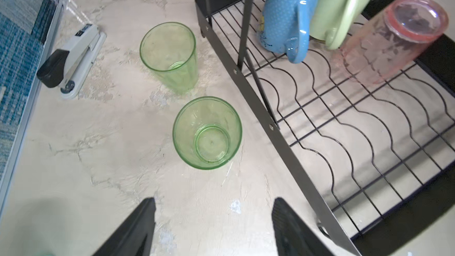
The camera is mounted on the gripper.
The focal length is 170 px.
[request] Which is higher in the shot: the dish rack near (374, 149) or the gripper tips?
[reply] In the shot, the dish rack near (374, 149) appears higher than the gripper tips.
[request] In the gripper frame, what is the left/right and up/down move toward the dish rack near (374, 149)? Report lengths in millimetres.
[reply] It's 237 millimetres to the right and 79 millimetres down.
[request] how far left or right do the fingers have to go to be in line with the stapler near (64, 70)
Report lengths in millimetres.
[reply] Roughly 276 millimetres to the left.
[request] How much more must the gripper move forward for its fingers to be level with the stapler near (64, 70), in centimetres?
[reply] 25.5 centimetres from the fingertips.
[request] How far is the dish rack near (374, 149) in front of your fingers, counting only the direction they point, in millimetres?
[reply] 142 millimetres along the approach axis.
